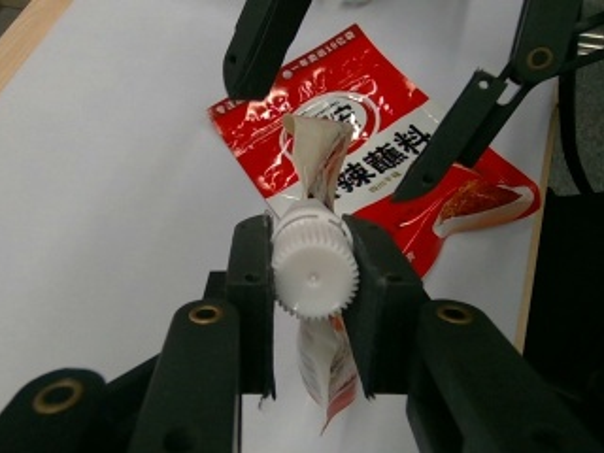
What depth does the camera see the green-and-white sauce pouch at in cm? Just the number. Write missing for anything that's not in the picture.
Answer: missing
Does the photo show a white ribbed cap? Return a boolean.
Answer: true
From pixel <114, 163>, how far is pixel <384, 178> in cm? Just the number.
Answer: 22.6
